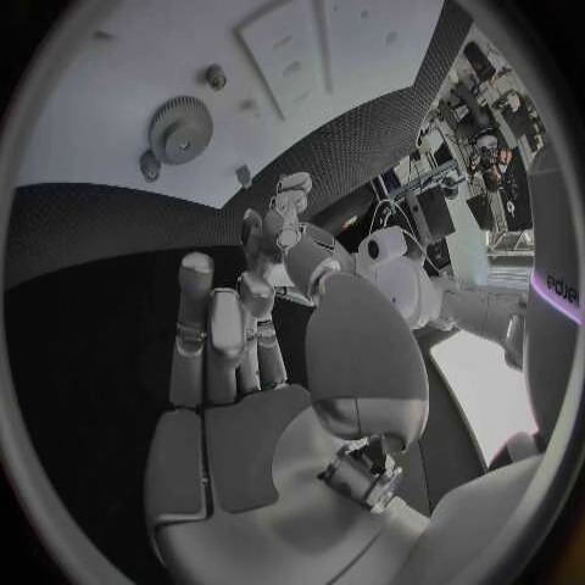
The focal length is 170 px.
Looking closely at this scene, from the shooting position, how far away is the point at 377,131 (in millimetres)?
246

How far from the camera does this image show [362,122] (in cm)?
21.3

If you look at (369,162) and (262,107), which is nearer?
(262,107)

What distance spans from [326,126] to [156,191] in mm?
248

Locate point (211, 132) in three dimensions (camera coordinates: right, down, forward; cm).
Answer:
(-7.2, -12.1, 11.7)

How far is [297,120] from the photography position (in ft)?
0.552

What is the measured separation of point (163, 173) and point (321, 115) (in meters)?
0.206

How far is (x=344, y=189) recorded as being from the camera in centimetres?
51.6

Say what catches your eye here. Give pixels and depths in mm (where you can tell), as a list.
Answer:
- small peg (216, 77)
- toothed gear (180, 128): 90 mm

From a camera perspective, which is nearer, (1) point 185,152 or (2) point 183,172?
(1) point 185,152

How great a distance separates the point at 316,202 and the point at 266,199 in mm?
247

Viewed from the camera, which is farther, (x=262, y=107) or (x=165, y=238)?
(x=165, y=238)

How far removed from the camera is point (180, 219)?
0.229 metres

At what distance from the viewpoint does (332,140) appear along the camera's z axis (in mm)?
241

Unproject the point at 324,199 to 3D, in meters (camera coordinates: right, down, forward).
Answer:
(0.127, -0.254, 0.525)

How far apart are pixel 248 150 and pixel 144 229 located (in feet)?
0.586

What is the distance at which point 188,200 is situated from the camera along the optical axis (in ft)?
0.665

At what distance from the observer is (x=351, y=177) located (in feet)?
1.437
